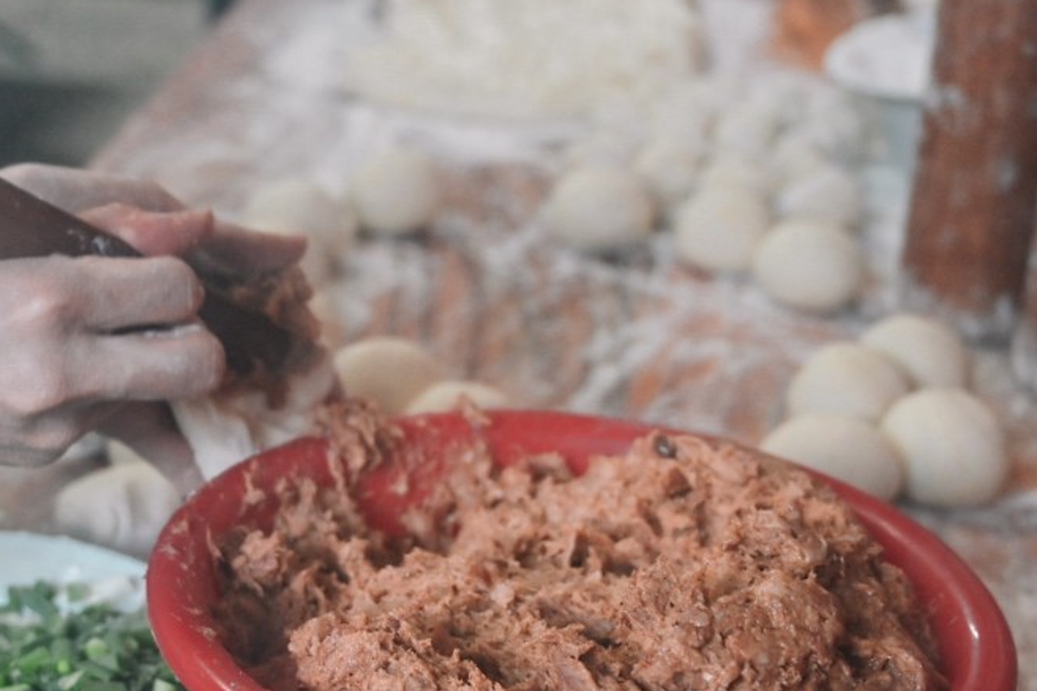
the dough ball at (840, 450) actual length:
6.0 centimetres
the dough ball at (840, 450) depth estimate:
104.3 centimetres
